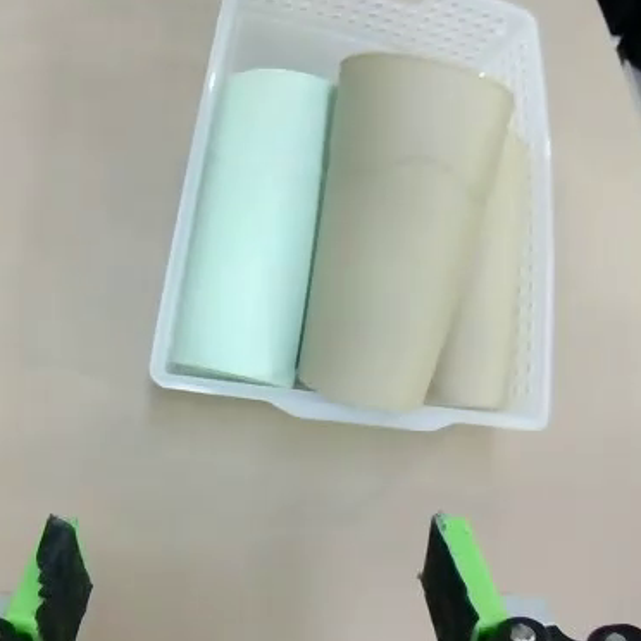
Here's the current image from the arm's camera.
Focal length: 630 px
**If both were equally far from the lens, would the tan-brown cup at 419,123 block more of the view behind it than the basket at 357,0?**
no

**Poking the tan-brown cup so it moves toward the image's vertical centre line: right or left side?**
right

**If the camera had to dodge the tan-brown cup, which way should it dodge, left or right?**
left

